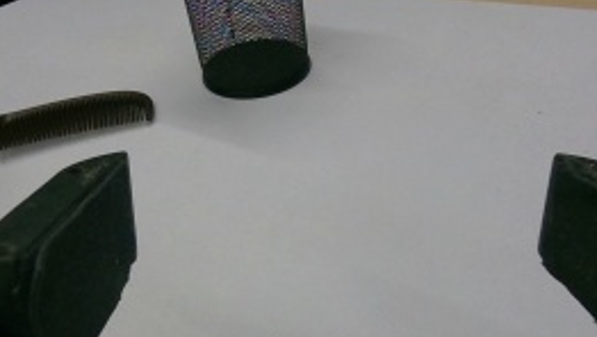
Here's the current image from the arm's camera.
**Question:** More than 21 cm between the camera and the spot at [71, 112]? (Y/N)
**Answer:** Y

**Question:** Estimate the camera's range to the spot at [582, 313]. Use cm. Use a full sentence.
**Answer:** Measured from the camera, the spot at [582, 313] is 19.5 cm away.

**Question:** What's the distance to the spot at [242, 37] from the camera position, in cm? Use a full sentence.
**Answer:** In this image, the depth of the spot at [242, 37] is roughly 31.8 cm.

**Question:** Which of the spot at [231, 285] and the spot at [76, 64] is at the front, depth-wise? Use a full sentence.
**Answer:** Out of the spot at [231, 285] and the spot at [76, 64], closest to the camera is the spot at [231, 285].

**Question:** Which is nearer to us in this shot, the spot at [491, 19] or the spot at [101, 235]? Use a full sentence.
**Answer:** Weighing the spot at [491, 19] against the spot at [101, 235] for camera distance, the nearer is the spot at [101, 235].

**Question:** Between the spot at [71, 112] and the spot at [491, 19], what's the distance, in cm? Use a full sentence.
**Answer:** The straight-line distance between the spot at [71, 112] and the spot at [491, 19] is 33.4 cm.

